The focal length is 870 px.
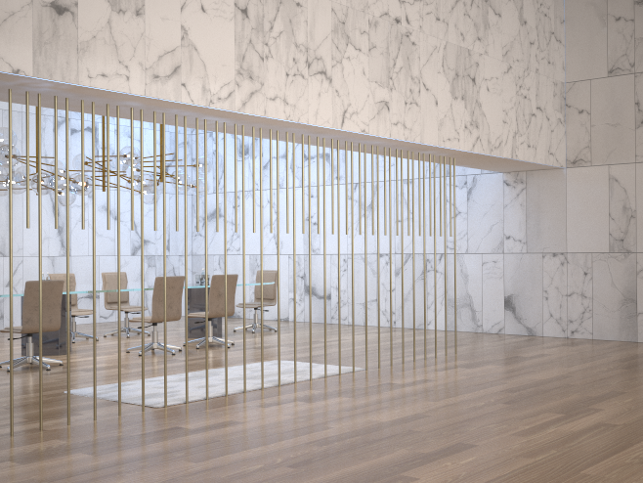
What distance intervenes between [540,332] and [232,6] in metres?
7.79

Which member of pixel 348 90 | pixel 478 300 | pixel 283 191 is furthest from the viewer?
pixel 283 191

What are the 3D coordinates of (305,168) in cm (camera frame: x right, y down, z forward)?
(-30, -134, 1602)

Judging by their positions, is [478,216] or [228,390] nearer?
[228,390]

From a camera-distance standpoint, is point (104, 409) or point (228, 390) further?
point (228, 390)

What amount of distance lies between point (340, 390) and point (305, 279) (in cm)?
801

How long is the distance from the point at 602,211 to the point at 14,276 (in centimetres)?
954

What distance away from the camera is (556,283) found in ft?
42.7

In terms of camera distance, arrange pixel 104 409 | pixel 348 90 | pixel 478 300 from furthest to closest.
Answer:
pixel 478 300, pixel 348 90, pixel 104 409

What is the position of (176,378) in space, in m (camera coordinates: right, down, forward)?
(-1.46, 1.38, 8.65)

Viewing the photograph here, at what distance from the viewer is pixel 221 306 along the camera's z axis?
1170 cm

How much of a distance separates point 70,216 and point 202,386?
27.5 feet

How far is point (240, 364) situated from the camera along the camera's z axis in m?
9.95

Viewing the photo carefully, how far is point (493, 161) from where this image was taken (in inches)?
470

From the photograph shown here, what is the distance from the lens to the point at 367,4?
9.04 m

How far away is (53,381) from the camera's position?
28.1 feet

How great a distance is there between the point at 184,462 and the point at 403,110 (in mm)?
5394

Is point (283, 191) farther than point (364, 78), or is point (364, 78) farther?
point (283, 191)

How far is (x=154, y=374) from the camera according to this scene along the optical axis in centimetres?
906

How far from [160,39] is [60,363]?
15.1ft

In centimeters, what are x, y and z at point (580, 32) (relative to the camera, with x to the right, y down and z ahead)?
(376, -303, 1282)

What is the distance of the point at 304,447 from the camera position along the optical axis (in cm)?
568

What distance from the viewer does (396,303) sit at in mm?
14768
